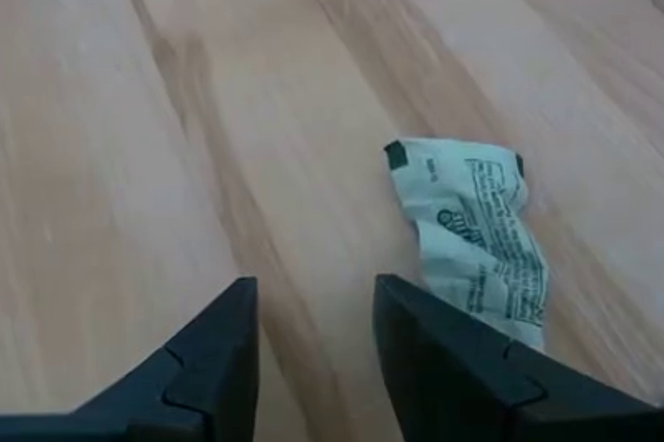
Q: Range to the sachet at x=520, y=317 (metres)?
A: 0.099 meters
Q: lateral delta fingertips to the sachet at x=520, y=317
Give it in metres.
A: Right 0.038 meters
